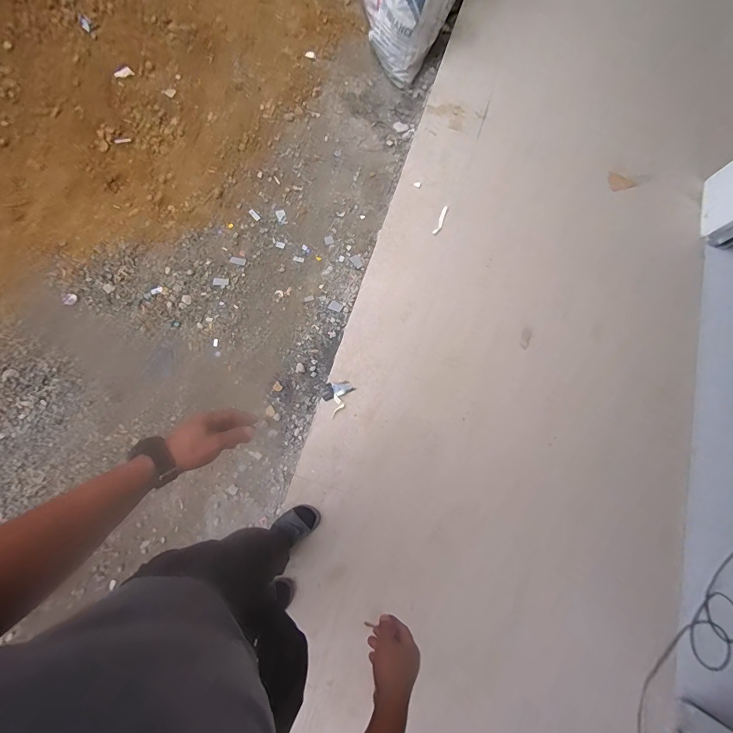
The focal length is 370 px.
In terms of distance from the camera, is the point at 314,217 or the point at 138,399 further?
the point at 314,217

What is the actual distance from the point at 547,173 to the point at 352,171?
42.57 inches

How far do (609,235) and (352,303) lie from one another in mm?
1560

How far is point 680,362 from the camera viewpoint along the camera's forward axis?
1798 mm

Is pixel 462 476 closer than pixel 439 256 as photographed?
Yes

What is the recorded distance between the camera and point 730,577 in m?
1.546

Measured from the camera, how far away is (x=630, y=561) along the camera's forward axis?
1.460 metres

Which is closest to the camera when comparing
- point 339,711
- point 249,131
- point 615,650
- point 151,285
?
point 339,711

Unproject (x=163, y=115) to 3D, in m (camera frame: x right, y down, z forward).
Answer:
(-1.108, -1.370, 2.019)

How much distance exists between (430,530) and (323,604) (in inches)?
18.74

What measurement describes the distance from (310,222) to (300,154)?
43.4 centimetres

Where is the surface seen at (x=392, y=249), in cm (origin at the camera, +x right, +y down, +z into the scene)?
(12.3, -55.3, 175.6)

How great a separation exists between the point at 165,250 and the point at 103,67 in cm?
118.2

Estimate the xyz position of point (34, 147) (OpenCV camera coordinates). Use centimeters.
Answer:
(-176.7, -116.5, 197.0)

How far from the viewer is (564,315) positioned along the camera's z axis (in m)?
1.827

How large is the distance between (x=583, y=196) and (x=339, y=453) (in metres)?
1.940

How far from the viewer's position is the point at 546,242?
200.6 cm

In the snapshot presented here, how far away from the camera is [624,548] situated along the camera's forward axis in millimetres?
1478

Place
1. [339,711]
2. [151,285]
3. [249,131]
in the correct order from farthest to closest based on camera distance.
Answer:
[249,131] → [151,285] → [339,711]

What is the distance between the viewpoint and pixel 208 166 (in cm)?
193.5

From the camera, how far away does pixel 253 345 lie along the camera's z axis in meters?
1.709

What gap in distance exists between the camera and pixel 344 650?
4.462 feet

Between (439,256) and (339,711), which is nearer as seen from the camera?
(339,711)
